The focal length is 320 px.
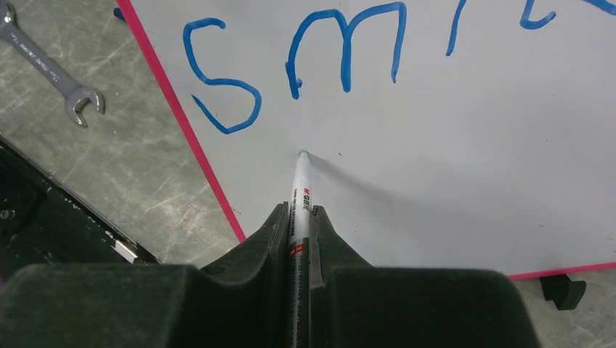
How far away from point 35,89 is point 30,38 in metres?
0.068

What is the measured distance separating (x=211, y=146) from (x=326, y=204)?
8.2 centimetres

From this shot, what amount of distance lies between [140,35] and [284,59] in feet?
0.229

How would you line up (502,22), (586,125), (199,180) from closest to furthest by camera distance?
(502,22) < (586,125) < (199,180)

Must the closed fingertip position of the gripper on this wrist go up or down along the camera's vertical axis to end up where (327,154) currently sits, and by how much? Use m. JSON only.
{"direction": "up", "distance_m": 0.030}

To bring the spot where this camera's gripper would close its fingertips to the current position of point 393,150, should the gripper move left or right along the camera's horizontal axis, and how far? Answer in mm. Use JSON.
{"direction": "right", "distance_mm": 54}

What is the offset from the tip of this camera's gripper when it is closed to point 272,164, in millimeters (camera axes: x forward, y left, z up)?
(44, 20, 23)

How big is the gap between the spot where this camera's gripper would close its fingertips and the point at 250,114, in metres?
0.064

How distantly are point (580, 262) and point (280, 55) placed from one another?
28.4 centimetres

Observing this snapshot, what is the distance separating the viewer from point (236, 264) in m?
0.076

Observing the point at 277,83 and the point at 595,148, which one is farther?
the point at 595,148

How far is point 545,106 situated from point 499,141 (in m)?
0.029

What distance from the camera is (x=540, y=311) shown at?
270 mm

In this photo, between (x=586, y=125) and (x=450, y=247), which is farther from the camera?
(x=450, y=247)

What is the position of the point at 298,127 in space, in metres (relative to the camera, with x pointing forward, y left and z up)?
(0.180, 0.009, 0.025)

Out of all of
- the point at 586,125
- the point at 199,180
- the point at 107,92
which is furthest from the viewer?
the point at 107,92

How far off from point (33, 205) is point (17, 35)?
21.1 cm

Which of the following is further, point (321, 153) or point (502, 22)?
point (321, 153)

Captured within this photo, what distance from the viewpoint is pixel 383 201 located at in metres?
0.212

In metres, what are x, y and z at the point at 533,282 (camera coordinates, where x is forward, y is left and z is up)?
(0.274, -0.193, -0.096)

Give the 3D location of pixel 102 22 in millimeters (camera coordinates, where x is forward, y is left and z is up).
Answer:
(369, 250, 179)

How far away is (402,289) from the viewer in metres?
0.032

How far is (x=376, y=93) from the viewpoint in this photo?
0.169m

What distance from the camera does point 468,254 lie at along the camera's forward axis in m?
0.245

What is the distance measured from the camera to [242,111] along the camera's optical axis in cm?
17.3

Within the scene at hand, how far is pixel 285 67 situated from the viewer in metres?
0.160

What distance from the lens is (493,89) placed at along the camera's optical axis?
6.64 inches
